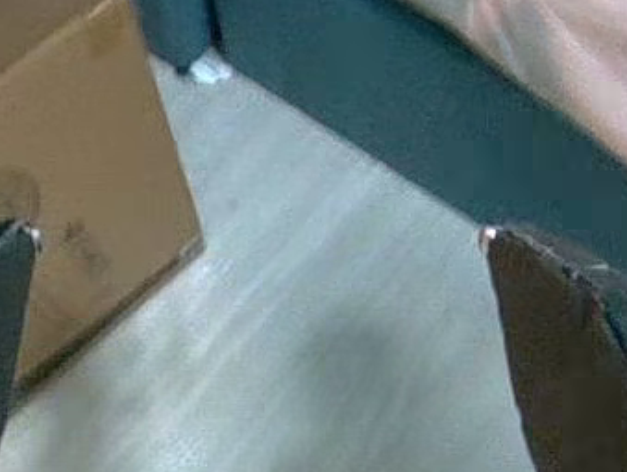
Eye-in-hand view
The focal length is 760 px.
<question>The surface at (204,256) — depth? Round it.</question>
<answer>Around 0.71 m.</answer>
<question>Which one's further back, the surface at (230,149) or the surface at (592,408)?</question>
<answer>My answer is the surface at (230,149).</answer>
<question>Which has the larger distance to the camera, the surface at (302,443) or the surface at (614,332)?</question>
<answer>The surface at (302,443), by depth.</answer>
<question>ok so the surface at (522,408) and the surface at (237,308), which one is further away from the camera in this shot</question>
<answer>The surface at (237,308) is farther.</answer>
